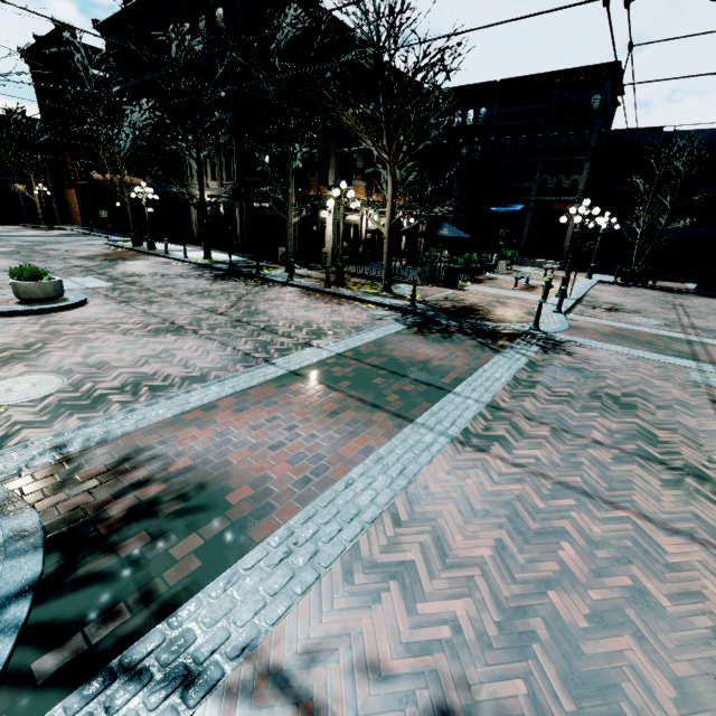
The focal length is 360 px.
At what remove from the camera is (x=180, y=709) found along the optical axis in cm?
202

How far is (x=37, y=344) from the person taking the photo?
6957 mm

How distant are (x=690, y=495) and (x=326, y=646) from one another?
427cm

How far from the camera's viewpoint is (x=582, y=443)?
4.84 meters

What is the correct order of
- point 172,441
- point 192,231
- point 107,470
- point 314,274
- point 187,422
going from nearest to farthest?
1. point 107,470
2. point 172,441
3. point 187,422
4. point 314,274
5. point 192,231

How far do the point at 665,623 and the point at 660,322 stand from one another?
12655 mm

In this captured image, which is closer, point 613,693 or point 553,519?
point 613,693

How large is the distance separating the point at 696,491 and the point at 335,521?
4.12 meters

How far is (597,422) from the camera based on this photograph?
17.8 feet

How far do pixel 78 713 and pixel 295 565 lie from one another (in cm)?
141

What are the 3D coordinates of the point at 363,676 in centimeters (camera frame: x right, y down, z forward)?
(3, 198, 222)

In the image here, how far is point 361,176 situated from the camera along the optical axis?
1920 cm

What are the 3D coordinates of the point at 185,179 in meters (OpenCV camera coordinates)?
(-12.00, -12.39, 24.86)

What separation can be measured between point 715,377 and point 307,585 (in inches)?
365

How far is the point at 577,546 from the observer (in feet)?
10.7

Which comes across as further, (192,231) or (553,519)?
(192,231)

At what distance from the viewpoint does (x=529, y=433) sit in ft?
16.4

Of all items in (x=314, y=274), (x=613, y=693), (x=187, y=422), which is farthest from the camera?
(x=314, y=274)

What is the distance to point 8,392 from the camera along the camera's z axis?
203 inches

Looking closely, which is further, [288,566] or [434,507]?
[434,507]

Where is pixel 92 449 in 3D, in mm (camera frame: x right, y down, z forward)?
(-3035, 1042, 4090)

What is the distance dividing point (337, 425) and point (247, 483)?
4.88 ft

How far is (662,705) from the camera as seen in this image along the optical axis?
2182mm
